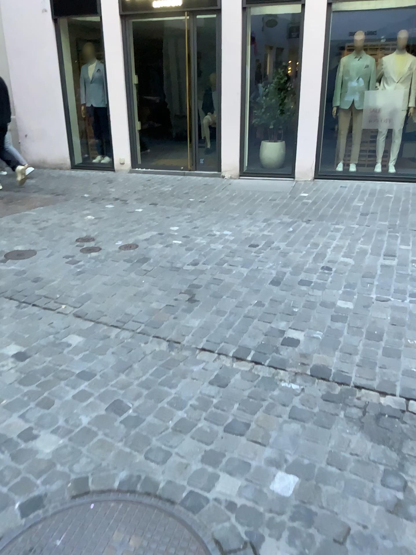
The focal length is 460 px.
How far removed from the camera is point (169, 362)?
2.41 meters

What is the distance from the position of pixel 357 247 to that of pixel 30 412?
9.88ft

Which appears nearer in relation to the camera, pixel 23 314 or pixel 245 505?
pixel 245 505

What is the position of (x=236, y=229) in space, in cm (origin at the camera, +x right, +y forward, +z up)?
(28, 452, 41)

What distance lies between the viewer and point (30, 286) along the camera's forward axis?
3.30 meters

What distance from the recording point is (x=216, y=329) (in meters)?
2.73

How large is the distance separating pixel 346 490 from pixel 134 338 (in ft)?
4.68

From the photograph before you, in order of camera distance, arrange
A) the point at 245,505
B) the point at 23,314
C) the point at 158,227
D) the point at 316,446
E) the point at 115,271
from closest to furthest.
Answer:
1. the point at 245,505
2. the point at 316,446
3. the point at 23,314
4. the point at 115,271
5. the point at 158,227

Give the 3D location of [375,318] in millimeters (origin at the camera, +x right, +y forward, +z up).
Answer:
(1017, 2803, -286)

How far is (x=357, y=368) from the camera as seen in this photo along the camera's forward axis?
2324 mm

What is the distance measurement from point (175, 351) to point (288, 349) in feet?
2.01

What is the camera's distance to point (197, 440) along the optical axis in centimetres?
184

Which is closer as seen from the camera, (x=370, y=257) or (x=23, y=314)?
(x=23, y=314)

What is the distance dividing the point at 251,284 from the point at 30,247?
2.03 meters

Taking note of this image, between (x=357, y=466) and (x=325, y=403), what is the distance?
38cm

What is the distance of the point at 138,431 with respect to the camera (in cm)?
189

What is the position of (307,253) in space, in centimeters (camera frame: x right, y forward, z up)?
(84, 387, 15)

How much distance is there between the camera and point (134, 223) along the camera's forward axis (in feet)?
15.4

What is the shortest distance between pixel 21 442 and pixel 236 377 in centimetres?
99

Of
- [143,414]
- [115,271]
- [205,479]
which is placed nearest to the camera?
[205,479]

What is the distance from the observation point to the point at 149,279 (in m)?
3.39

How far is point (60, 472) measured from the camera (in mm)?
1677

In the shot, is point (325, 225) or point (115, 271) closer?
point (115, 271)
